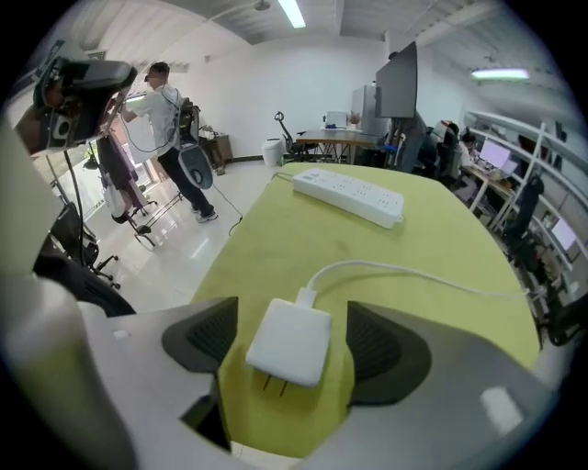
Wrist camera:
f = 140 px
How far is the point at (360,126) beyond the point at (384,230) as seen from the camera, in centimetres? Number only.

165.5

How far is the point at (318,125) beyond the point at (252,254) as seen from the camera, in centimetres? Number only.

226.1

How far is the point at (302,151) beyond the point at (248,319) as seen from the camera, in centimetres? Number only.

245.0

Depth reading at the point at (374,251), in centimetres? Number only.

16.6

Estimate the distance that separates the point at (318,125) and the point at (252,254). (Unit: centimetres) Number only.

327.3

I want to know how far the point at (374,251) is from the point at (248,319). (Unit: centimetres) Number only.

16.8

